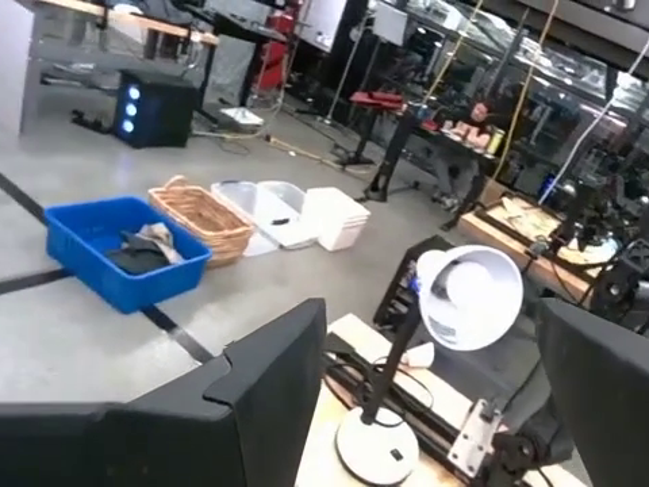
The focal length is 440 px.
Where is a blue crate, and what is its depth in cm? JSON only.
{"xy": [85, 223], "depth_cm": 198.8}
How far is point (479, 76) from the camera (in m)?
4.42
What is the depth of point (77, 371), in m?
1.51
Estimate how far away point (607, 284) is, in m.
0.56
